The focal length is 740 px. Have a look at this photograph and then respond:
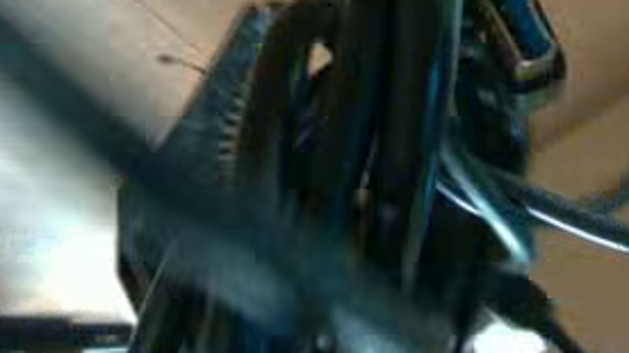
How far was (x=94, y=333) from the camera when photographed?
576mm

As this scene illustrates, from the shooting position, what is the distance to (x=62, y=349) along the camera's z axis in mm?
535

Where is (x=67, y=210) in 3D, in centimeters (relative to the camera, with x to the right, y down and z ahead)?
(-13.2, 1.8, 38.4)

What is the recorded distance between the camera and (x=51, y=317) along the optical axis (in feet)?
1.650

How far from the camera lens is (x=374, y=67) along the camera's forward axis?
0.092 m

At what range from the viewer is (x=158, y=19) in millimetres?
293

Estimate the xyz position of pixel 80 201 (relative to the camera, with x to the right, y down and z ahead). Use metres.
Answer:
(-0.124, 0.013, 0.385)

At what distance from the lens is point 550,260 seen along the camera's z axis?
91.9 cm

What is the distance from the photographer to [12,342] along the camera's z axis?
493 mm

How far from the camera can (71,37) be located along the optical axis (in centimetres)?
27.4

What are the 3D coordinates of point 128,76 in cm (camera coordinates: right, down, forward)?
(-8.0, -4.3, 31.3)

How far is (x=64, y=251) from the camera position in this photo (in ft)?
1.396
